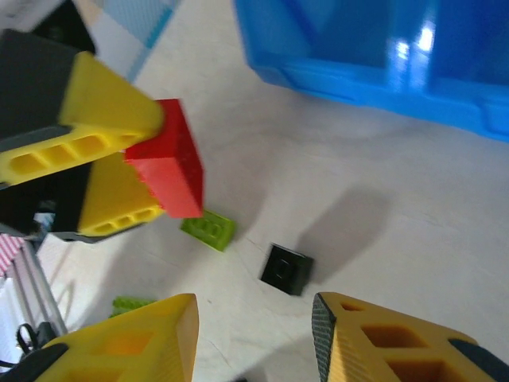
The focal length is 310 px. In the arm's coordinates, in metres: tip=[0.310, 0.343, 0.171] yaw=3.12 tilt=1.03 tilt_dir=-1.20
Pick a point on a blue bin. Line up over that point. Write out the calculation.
Blue bin: pixel (419, 59)
Spot straight below the gripper: (379, 326)
Gap right in the picture ≈ 0.065 m
Gap up in the picture ≈ 0.134 m
Picture right, in the arm's axes = (cos(yaw), sin(yaw)) = (cos(3.12), sin(3.12)) = (-1.000, 0.022)
Picture up, in the arm's axes = (-sin(yaw), cos(yaw)) = (-0.022, -1.000)
Move = gap right × picture right + gap up × picture up = 0.065 × (-1.000, 0.022) + 0.134 × (-0.022, -1.000) = (-0.068, -0.133) m
Goal = tip + move = (0.310, 0.343) + (-0.068, -0.133) = (0.242, 0.210) m
Distance to move = √((-0.068)² + (-0.133)²) = 0.149 m
Lined up to begin with (within 0.02 m)? 0.149 ≥ 0.02, so no
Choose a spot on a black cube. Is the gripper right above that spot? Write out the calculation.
Black cube: pixel (287, 272)
Spot straight below the gripper: (379, 326)
Gap right in the picture ≈ -0.056 m
Gap up in the picture ≈ 0.040 m
Picture right, in the arm's axes = (cos(yaw), sin(yaw)) = (cos(3.12), sin(3.12)) = (-1.000, 0.022)
Picture up, in the arm's axes = (-sin(yaw), cos(yaw)) = (-0.022, -1.000)
Move = gap right × picture right + gap up × picture up = -0.056 × (-1.000, 0.022) + 0.040 × (-0.022, -1.000) = (0.055, -0.041) m
Goal = tip + move = (0.310, 0.343) + (0.055, -0.041) = (0.365, 0.302) m
Distance to move = √(0.055² + (-0.041)²) = 0.069 m
Lined up (within 0.02 m)? 0.069 ≥ 0.02, so no
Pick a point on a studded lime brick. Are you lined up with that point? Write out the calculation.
Studded lime brick: pixel (215, 230)
Spot straight below the gripper: (379, 326)
Gap right in the picture ≈ -0.138 m
Gap up in the picture ≈ 0.092 m
Picture right, in the arm's axes = (cos(yaw), sin(yaw)) = (cos(3.12), sin(3.12)) = (-1.000, 0.022)
Picture up, in the arm's axes = (-sin(yaw), cos(yaw)) = (-0.022, -1.000)
Move = gap right × picture right + gap up × picture up = -0.138 × (-1.000, 0.022) + 0.092 × (-0.022, -1.000) = (0.136, -0.095) m
Goal = tip + move = (0.310, 0.343) + (0.136, -0.095) = (0.446, 0.248) m
Distance to move = √(0.136² + (-0.095)²) = 0.166 m
Lined up (within 0.02 m)? 0.166 ≥ 0.02, so no
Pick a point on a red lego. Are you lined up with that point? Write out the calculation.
Red lego: pixel (167, 162)
Spot straight below the gripper: (379, 326)
Gap right in the picture ≈ -0.039 m
Gap up in the picture ≈ 0.060 m
Picture right, in the arm's axes = (cos(yaw), sin(yaw)) = (cos(3.12), sin(3.12)) = (-1.000, 0.022)
Picture up, in the arm's axes = (-sin(yaw), cos(yaw)) = (-0.022, -1.000)
Move = gap right × picture right + gap up × picture up = -0.039 × (-1.000, 0.022) + 0.060 × (-0.022, -1.000) = (0.038, -0.061) m
Goal = tip + move = (0.310, 0.343) + (0.038, -0.061) = (0.348, 0.282) m
Distance to move = √(0.038² + (-0.061)²) = 0.072 m
Lined up (within 0.02 m)? 0.072 ≥ 0.02, so no
